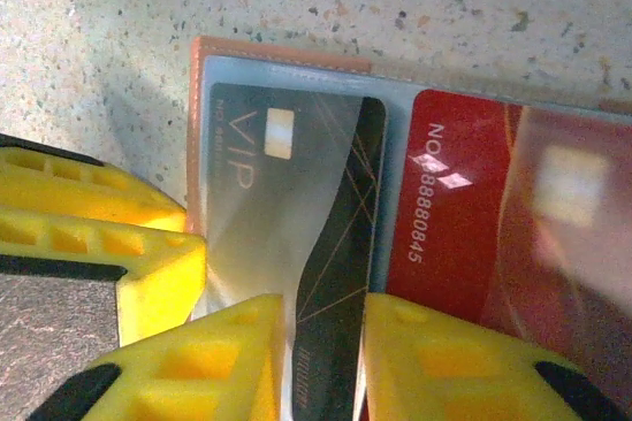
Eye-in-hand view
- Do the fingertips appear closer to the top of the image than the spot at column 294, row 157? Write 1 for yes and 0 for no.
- 0.
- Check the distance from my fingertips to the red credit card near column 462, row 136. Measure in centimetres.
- Estimated at 5 centimeters.
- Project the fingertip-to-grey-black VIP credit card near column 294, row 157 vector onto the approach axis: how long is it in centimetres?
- About 2 centimeters along the axis.
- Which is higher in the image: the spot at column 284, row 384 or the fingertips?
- The fingertips are higher in the image.
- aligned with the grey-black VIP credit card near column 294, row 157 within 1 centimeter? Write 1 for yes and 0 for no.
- 0
